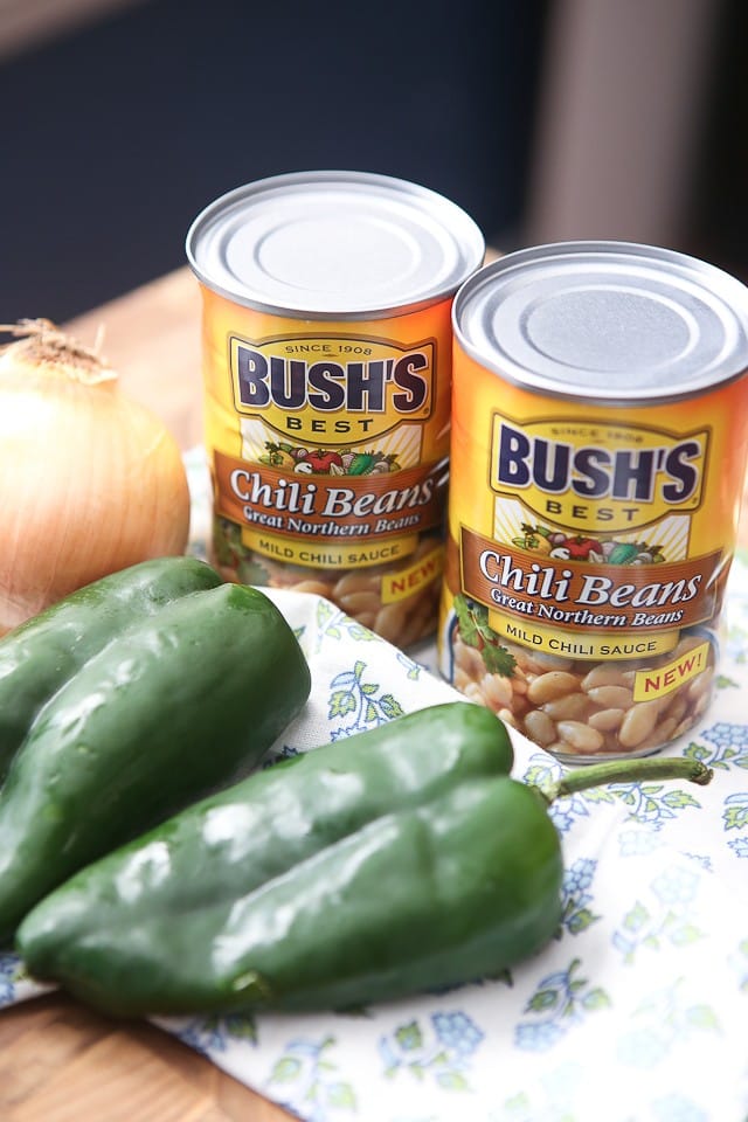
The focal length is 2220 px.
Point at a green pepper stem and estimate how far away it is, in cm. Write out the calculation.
Location: (627, 775)
Endpoints: (538, 789), (708, 768)
Size in pixels = sqrt((708 - 538)^2 + (789 - 768)^2) = 171 px
Real size: about 4.0 cm
Depth = focal length * real size / size in pixels = 2220 * 4.0 / 171 = 51.9 cm
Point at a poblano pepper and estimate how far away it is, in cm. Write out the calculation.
Location: (321, 880)
Endpoints: (27, 964), (705, 773)
Size in pixels = sqrt((705 - 27)^2 + (964 - 773)^2) = 704 px
Real size: about 15.3 cm
Depth = focal length * real size / size in pixels = 2220 * 15.3 / 704 = 48.2 cm
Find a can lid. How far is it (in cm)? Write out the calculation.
Location: (334, 246)
Endpoints: (187, 243), (484, 248)
Size in pixels = sqrt((484 - 187)^2 + (248 - 243)^2) = 297 px
Real size: about 7.6 cm
Depth = focal length * real size / size in pixels = 2220 * 7.6 / 297 = 56.8 cm
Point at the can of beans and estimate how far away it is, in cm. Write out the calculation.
Location: (331, 386)
Endpoints: (320, 172), (348, 614)
Size in pixels = sqrt((348 - 320)^2 + (614 - 172)^2) = 443 px
Real size: about 11.3 cm
Depth = focal length * real size / size in pixels = 2220 * 11.3 / 443 = 56.6 cm
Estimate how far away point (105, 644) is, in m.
0.54
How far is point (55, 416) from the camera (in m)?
0.58
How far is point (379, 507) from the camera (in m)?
0.57
